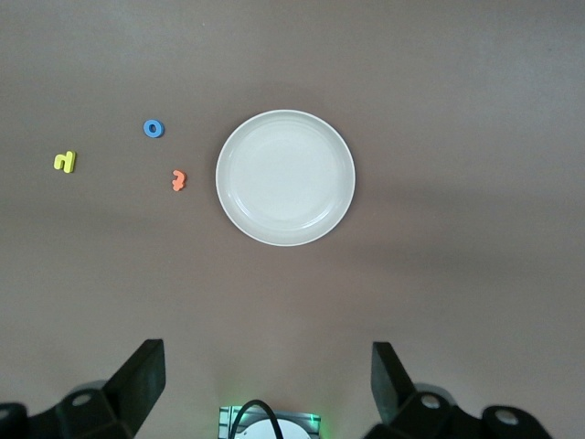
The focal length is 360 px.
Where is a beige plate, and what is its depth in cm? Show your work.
Pixel: (286, 178)
Edge pixels: (216, 178), (355, 178)
Size in pixels = 355 - 216 = 139 px
True size: about 19.8 cm
Depth = focal length * true size / size in pixels = 360 * 19.8 / 139 = 51.3 cm
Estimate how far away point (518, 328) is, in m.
0.613
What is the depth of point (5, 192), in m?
0.538
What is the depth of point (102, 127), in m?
0.506
